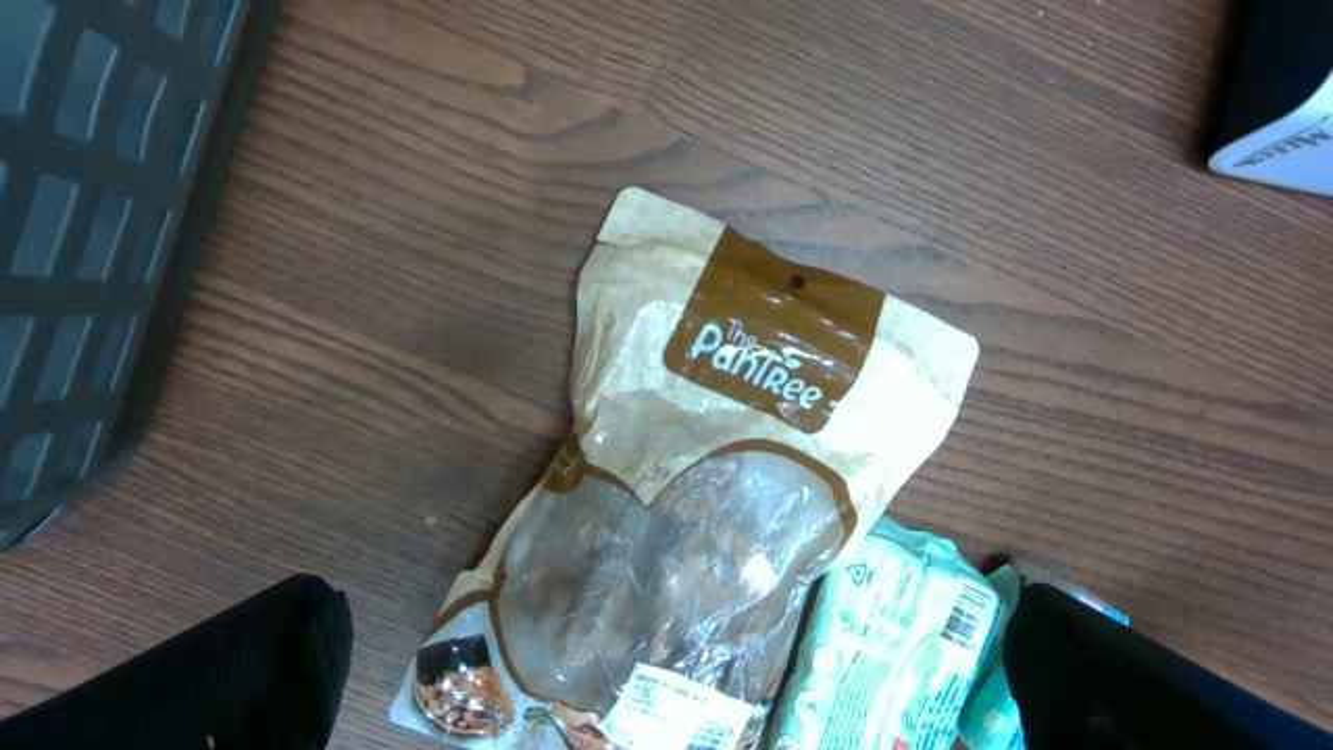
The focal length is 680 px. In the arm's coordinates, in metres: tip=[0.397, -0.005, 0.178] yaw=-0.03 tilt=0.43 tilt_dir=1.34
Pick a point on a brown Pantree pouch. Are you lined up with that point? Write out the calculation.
Brown Pantree pouch: pixel (765, 382)
Spot straight below the gripper: (626, 455)
Gap right in the picture ≈ 0.051 m
Gap up in the picture ≈ 0.026 m
Picture right, in the arm's axes = (cos(yaw), sin(yaw)) = (cos(-0.03), sin(-0.03)) = (1.000, -0.030)
Picture up, in the arm's axes = (-sin(yaw), cos(yaw)) = (0.030, 1.000)
Move = gap right · picture right + gap up · picture up = 0.051 · (1.000, -0.030) + 0.026 · (0.030, 1.000) = (0.052, 0.024) m
New position = tip + move = (0.397, -0.005) + (0.052, 0.024) = (0.449, 0.019) m
Length of the move = √(0.052² + 0.024²) = 0.057 m
Lined up (within 0.02 m)? 0.057 ≥ 0.02, so no
